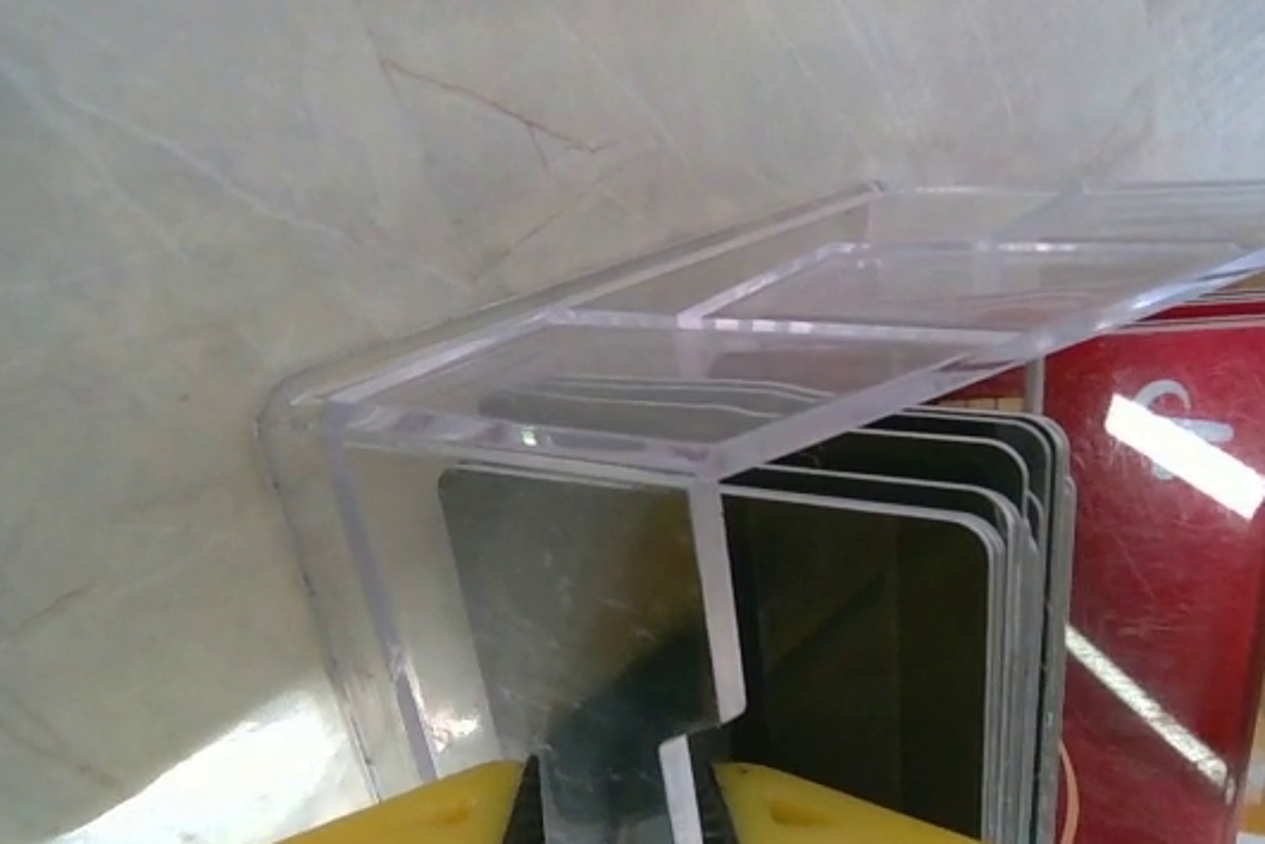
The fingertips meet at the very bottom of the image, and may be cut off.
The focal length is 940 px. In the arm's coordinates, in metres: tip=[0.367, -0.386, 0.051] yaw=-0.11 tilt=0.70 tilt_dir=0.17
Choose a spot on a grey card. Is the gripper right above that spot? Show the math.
Grey card: at (568, 599)
Spot straight below the gripper: (462, 692)
Gap right in the image: about -0.009 m, ignoring height (the point only appears right of the landing spot because of the viewpoint)
Gap up in the image: about 0.027 m
Image right, in the arm's axes = (cos(yaw), sin(yaw)) = (cos(-0.11), sin(-0.11)) = (0.994, -0.110)
Image up, in the arm's axes = (-sin(yaw), cos(yaw)) = (0.110, 0.994)
Move = gap right * image right + gap up * image up = -0.009 * (0.994, -0.110) + 0.027 * (0.110, 0.994) = (-0.006, 0.028) m
Goal = tip + move = (0.367, -0.386) + (-0.006, 0.028) = (0.361, -0.358) m
Distance to move = sqrt((-0.006)^2 + 0.028^2) = 0.029 m
Lined up (within 0.02 m)? 0.029 >= 0.02, so no
